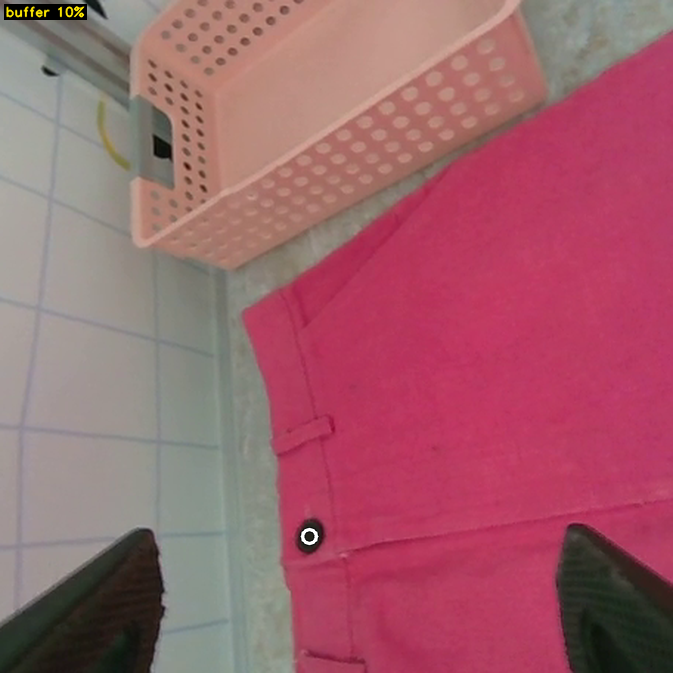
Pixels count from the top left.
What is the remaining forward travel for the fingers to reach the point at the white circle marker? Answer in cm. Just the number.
20.4
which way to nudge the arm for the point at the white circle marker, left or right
left
